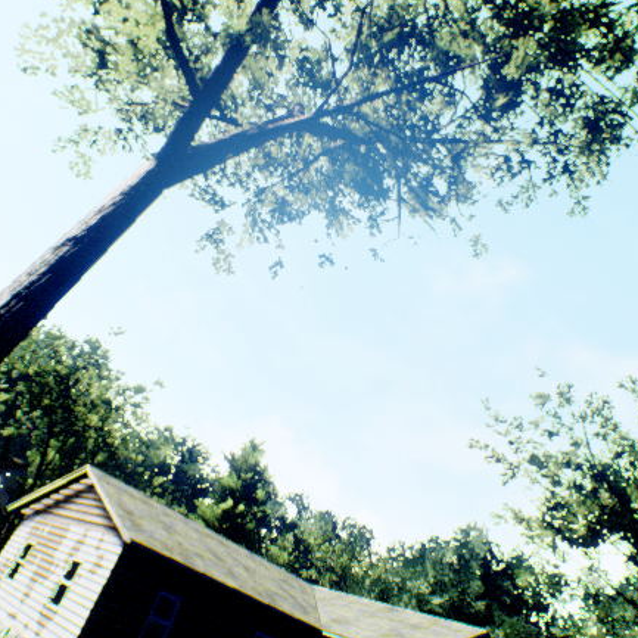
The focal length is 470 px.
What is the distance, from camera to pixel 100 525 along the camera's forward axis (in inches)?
721

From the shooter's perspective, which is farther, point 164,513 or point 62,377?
point 62,377

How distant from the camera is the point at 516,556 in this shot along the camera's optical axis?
68.4 m

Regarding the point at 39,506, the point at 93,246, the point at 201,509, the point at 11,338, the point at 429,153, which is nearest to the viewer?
the point at 11,338

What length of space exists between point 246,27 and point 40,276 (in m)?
5.14

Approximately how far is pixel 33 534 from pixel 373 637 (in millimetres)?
15297

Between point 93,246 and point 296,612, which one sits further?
point 296,612

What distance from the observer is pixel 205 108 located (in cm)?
755

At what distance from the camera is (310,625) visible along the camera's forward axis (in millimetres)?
20333

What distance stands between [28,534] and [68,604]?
7107mm

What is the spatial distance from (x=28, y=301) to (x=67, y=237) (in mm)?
1038

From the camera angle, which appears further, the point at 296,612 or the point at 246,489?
the point at 246,489

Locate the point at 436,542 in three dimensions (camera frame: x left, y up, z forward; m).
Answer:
(-17.00, -31.98, 71.00)

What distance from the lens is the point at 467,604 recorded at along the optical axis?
61.1m

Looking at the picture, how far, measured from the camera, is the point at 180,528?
20.9 metres

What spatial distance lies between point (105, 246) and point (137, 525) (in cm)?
1402

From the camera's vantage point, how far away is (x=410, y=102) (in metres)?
12.3

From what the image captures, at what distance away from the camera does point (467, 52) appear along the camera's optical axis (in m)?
9.85

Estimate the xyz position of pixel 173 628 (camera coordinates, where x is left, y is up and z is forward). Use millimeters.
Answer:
(5140, -10758, 17376)

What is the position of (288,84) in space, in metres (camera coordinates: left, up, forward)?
(0.95, 7.17, 13.81)

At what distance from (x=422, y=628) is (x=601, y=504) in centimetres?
1358

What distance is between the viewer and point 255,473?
217ft

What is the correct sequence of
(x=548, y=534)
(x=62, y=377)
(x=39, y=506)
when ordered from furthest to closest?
(x=62, y=377) → (x=548, y=534) → (x=39, y=506)
